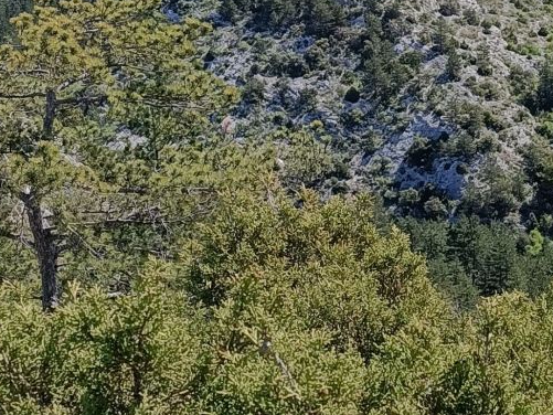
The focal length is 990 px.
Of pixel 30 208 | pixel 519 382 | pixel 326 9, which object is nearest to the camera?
pixel 519 382

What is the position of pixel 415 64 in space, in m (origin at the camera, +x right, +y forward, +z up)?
(9.26, 66.54, 9.58)

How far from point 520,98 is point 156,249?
5258cm

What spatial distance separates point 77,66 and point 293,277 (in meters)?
5.44

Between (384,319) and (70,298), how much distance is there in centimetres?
426

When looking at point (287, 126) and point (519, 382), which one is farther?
point (287, 126)

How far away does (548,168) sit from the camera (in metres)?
57.1

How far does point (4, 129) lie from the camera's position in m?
14.4

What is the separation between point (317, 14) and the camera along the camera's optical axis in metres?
70.6

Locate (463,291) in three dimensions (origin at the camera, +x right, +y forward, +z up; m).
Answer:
(8.39, 44.87, -3.81)

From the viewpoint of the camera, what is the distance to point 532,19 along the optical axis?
2936 inches

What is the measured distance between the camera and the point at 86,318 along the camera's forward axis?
22.3ft

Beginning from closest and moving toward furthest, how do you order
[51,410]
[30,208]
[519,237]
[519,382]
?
[51,410], [519,382], [30,208], [519,237]

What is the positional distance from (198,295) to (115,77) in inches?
173

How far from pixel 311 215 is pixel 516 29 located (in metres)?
62.5

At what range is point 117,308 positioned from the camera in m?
6.91

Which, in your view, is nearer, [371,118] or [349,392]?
[349,392]

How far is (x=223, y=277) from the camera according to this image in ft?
42.1

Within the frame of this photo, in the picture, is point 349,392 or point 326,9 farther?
point 326,9

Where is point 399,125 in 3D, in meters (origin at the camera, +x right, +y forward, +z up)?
(7.73, 63.06, 5.22)

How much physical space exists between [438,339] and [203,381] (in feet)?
7.86

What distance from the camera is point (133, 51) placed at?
605 inches

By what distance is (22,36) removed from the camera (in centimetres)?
1474
